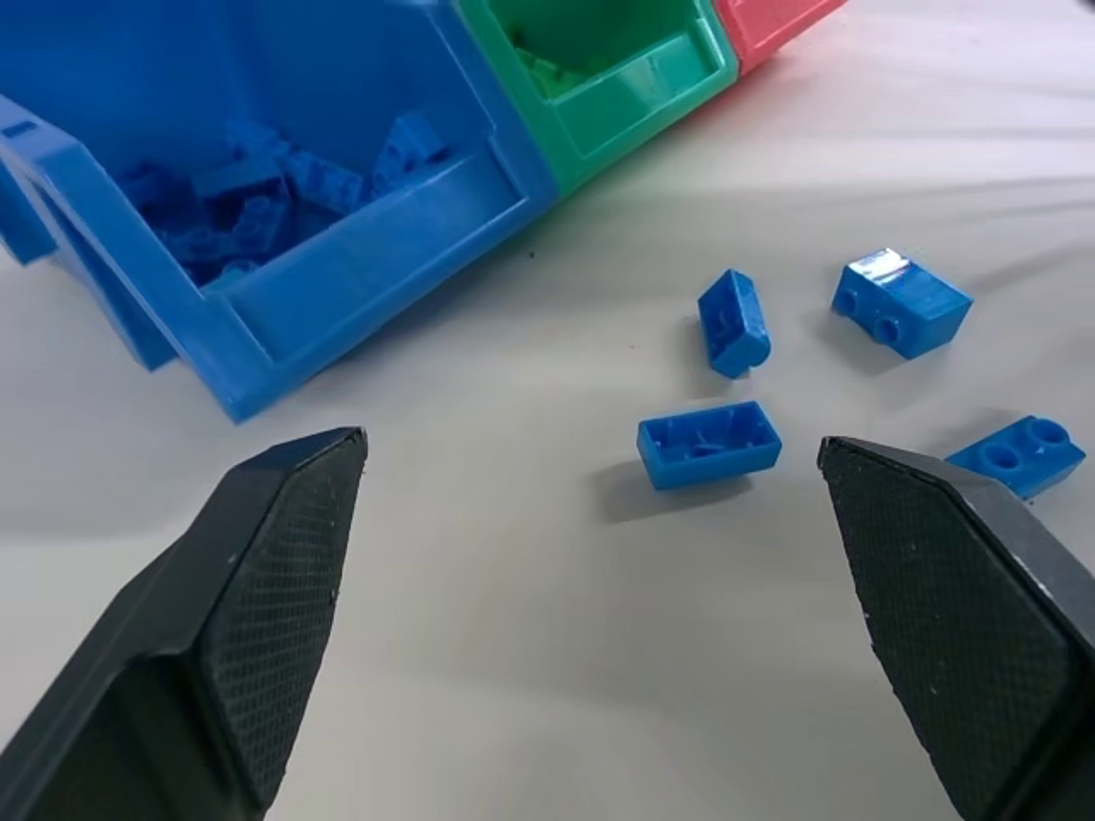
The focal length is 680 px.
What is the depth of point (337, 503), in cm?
8.9
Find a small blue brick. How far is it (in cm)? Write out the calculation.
Location: (721, 443)
Edges: (641, 458), (776, 432)
Apparent size = sqrt((776 - 641)^2 + (458 - 432)^2) = 137 px
Actual size ≈ 3.4 cm
Depth = focal length * actual size / apparent size = 680 * 3.4 / 137 = 16.9 cm
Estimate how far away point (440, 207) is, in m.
0.206
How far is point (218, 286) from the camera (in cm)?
17.5
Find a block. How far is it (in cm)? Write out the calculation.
Location: (1032, 454)
Edges: (1001, 429), (1035, 494)
Apparent size = sqrt((1035 - 1001)^2 + (494 - 429)^2) = 73 px
Actual size ≈ 1.8 cm
Depth = focal length * actual size / apparent size = 680 * 1.8 / 73 = 16.8 cm
